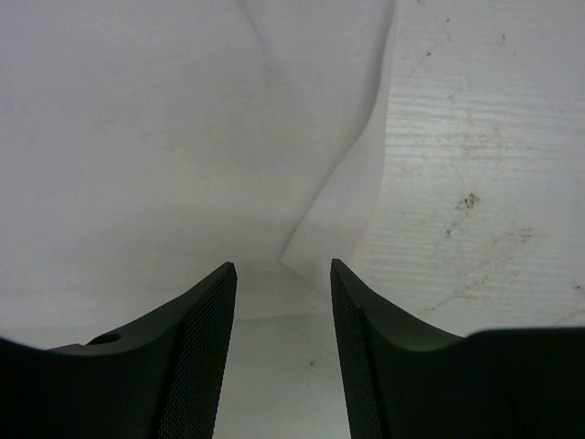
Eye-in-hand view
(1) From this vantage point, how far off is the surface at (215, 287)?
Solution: 4.5 inches
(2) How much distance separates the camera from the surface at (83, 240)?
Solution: 7.9 inches
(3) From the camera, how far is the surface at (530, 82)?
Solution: 6.8 inches
